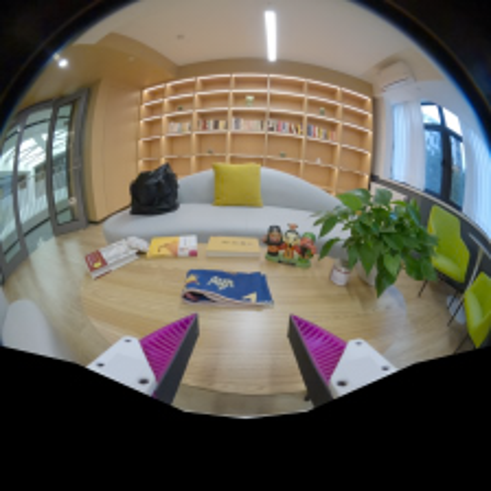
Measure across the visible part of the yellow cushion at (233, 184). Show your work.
Actual size: about 36.3 cm
Edges: (216, 186), (260, 183)
Apparent size = sqrt((260 - 216)^2 + (186 - 183)^2) = 44 px
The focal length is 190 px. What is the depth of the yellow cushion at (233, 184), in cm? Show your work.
Distance from the camera = focal length * actual size / apparent size = 190 * 36.3 / 44 = 156.7 cm
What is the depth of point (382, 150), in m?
2.199
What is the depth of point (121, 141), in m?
2.125
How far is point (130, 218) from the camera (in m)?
1.204
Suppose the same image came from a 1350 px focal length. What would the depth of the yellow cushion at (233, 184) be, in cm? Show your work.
Distance from the camera = focal length * actual size / apparent size = 1350 * 36.3 / 44 = 1113.7 cm
